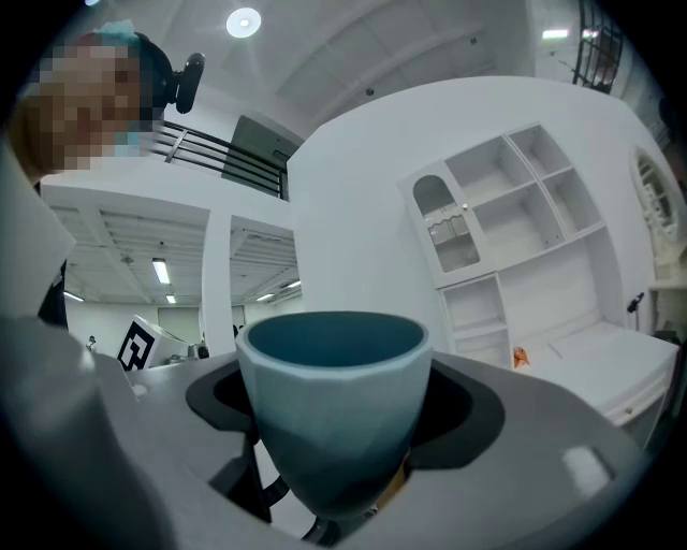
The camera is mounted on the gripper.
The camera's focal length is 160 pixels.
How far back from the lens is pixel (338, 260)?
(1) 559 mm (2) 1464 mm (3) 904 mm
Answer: 2
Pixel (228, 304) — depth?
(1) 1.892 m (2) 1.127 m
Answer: 2
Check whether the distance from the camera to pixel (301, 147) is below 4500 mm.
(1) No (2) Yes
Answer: 2
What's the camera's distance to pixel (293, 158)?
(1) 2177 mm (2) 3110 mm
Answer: 1
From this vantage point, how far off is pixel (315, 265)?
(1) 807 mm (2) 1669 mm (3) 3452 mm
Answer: 2
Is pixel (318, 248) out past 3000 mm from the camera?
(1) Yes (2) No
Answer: 2
